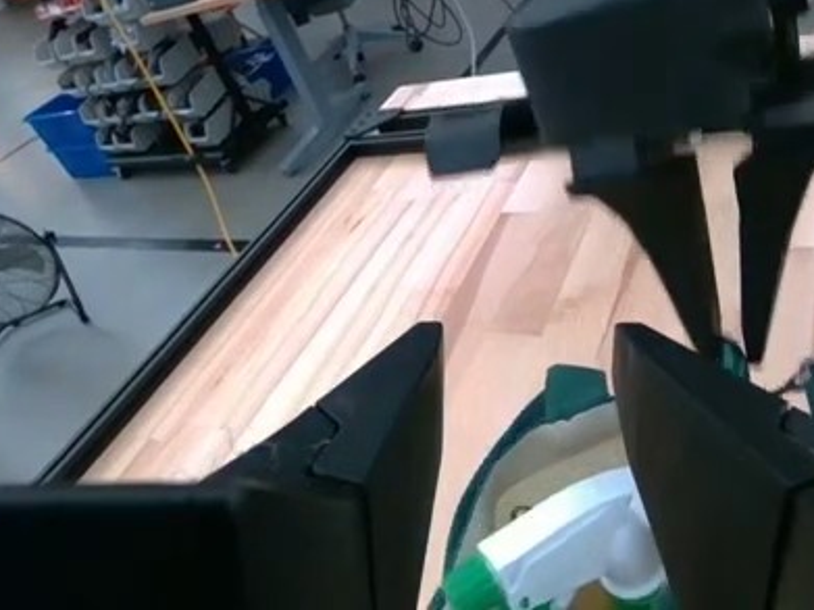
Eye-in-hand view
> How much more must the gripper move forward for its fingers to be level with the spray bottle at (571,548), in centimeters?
For the fingertips to be even with the spray bottle at (571,548), the arm must advance 7.4 cm.
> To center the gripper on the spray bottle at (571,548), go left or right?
To bring the tool in line with the spray bottle at (571,548), nudge it right.
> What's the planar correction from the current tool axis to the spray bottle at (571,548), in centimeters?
To center the spray bottle at (571,548) on the tool axis, the gripper moves 2.2 cm right and 11.2 cm down.
